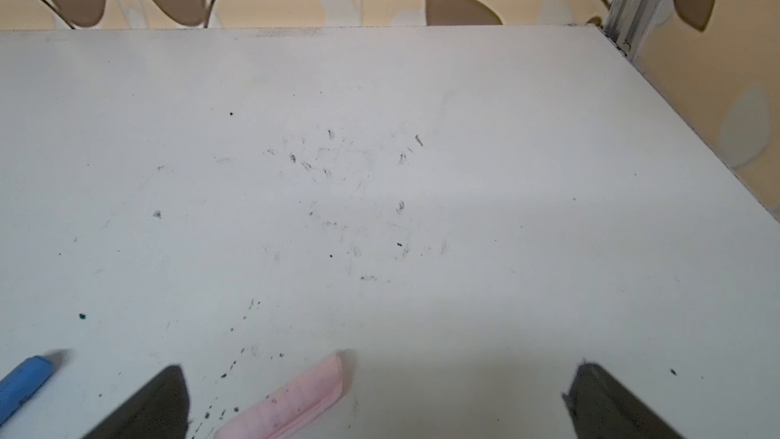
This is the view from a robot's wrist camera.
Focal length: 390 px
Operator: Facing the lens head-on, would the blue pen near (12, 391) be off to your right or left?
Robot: Right
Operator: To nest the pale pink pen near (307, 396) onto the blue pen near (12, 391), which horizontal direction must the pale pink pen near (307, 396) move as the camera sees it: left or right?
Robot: Left
